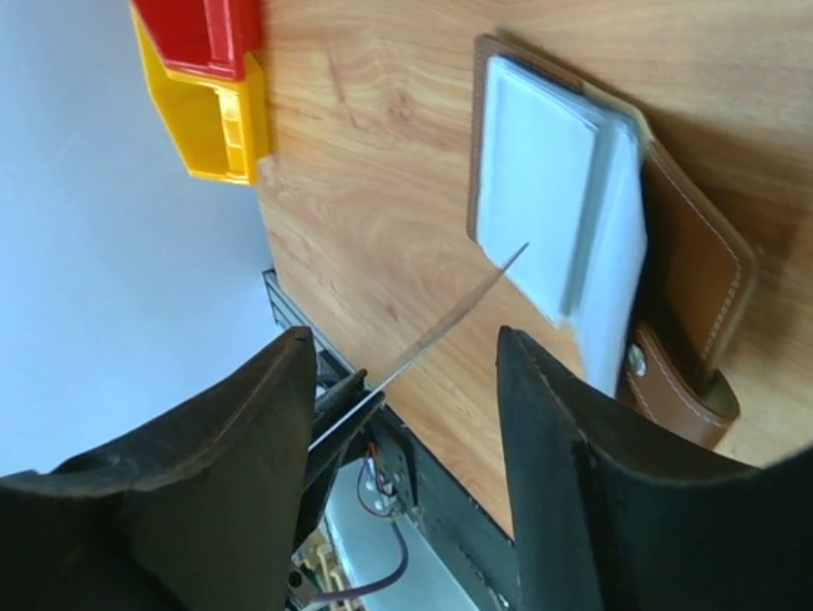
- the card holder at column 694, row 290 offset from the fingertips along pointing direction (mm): 25
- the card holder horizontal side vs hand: right
